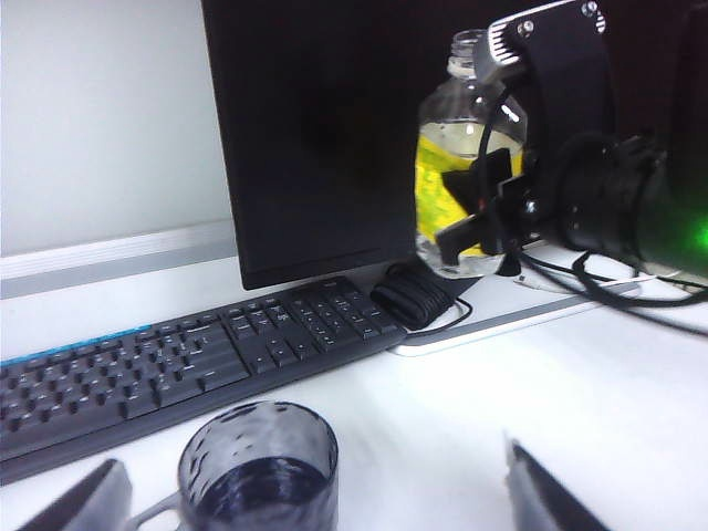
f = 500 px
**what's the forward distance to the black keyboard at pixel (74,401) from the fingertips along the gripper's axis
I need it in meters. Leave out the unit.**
0.223

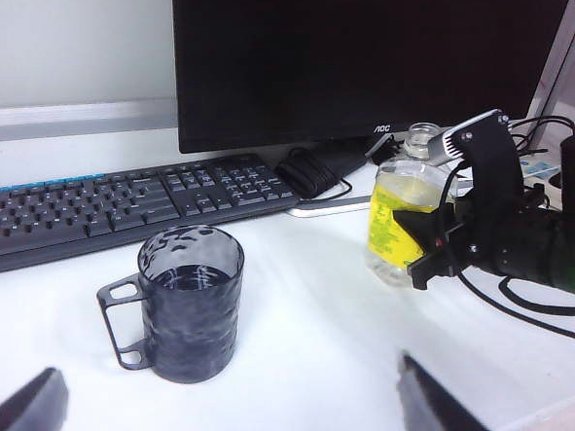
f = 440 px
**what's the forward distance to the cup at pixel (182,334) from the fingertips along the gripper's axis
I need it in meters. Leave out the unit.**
0.160

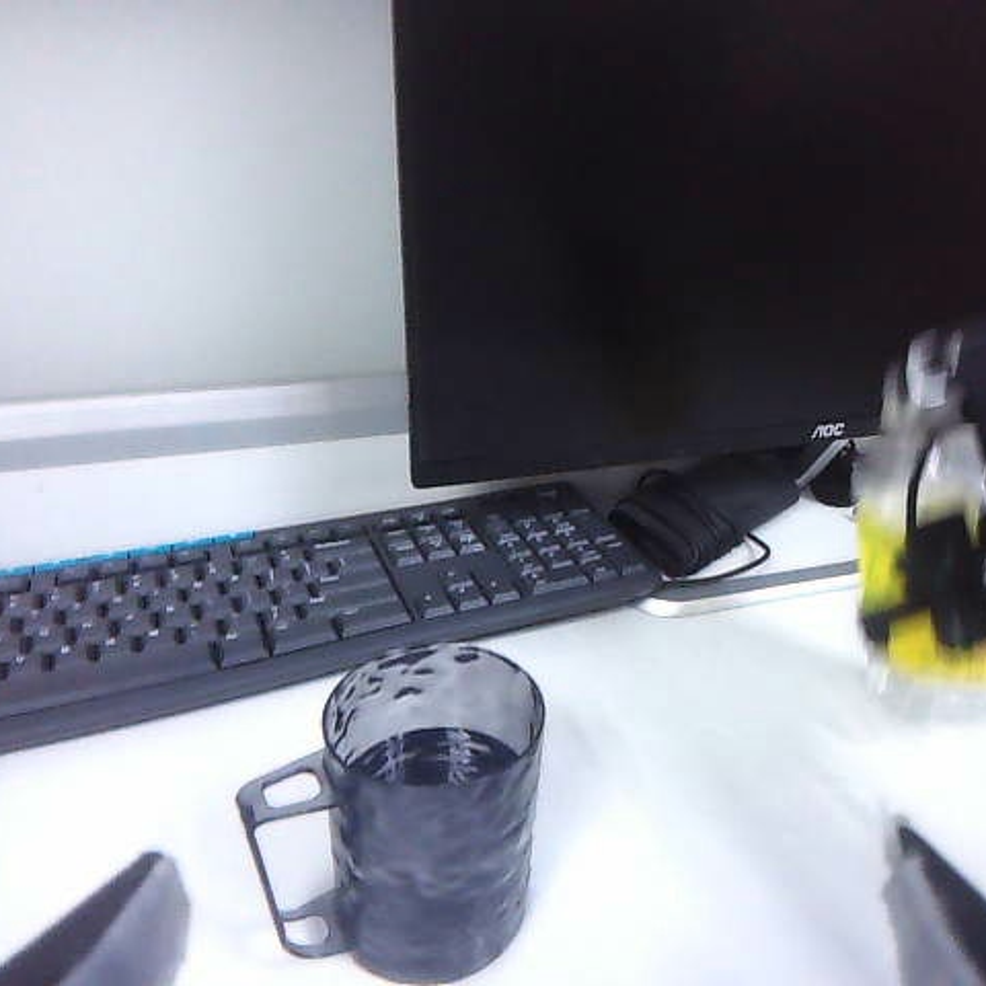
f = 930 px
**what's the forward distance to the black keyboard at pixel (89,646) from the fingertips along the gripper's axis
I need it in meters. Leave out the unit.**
0.296

